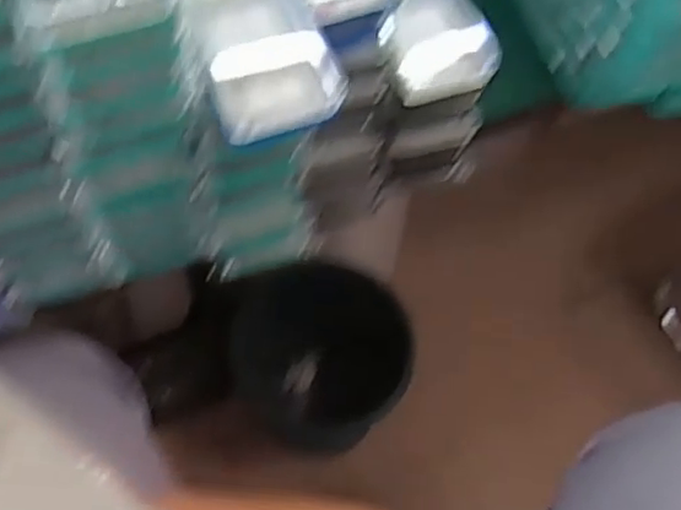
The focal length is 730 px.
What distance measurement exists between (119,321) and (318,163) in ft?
1.91

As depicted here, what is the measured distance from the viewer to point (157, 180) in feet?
1.18

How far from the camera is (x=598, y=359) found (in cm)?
123.8

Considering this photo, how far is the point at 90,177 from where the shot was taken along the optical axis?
0.34m

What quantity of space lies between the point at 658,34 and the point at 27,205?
37.3 cm

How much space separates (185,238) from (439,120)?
0.547ft

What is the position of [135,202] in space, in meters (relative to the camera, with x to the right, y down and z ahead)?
(-0.108, -0.027, 0.370)

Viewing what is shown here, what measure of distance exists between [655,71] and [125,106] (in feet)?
1.13

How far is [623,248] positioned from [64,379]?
1.06 meters

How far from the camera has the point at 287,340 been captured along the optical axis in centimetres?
108.0

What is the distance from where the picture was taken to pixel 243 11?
351 millimetres

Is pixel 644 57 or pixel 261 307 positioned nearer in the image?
pixel 644 57

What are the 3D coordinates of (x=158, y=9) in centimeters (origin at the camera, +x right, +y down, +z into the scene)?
(-7.0, -9.4, 26.8)

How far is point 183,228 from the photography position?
41.5cm

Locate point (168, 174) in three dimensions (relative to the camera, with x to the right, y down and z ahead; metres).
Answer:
(-0.087, -0.041, 0.357)

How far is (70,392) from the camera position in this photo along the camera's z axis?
0.54 meters

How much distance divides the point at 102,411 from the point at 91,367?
1.38 inches

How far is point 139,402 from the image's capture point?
572 mm

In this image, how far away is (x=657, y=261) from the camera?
1291mm
